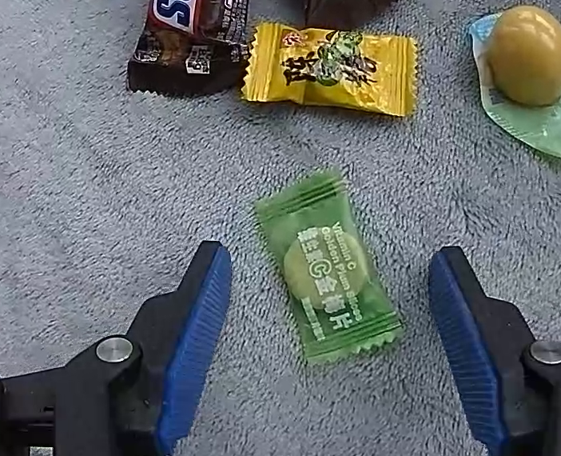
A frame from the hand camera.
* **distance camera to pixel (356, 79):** 12.8 cm
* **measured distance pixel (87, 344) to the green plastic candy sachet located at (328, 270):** 7.1 cm
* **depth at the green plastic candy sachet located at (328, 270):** 12.4 cm
